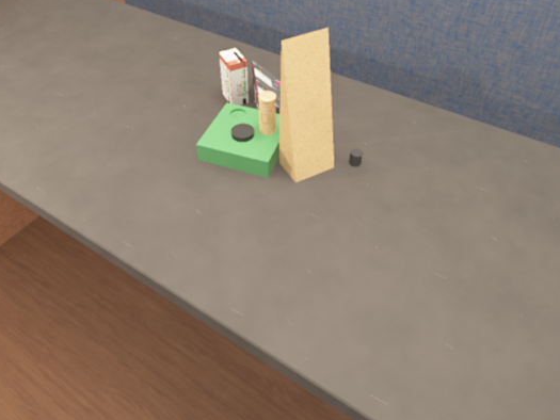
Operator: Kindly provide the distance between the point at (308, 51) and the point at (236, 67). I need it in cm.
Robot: 19 cm
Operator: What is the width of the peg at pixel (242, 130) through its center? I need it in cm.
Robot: 3 cm
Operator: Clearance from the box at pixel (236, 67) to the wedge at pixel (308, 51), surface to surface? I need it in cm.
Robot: 15 cm
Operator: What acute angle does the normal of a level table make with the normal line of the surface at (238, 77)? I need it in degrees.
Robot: 90 degrees
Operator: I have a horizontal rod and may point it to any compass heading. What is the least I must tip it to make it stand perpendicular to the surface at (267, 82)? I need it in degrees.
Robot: 47 degrees
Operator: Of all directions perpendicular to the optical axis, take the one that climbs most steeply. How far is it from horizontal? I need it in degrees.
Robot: 42 degrees
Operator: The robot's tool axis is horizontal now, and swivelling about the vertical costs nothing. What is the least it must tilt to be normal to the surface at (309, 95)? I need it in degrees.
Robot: 14 degrees
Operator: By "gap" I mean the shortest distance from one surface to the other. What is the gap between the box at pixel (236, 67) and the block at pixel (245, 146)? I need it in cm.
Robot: 3 cm
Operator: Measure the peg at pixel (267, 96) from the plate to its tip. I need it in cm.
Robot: 6 cm
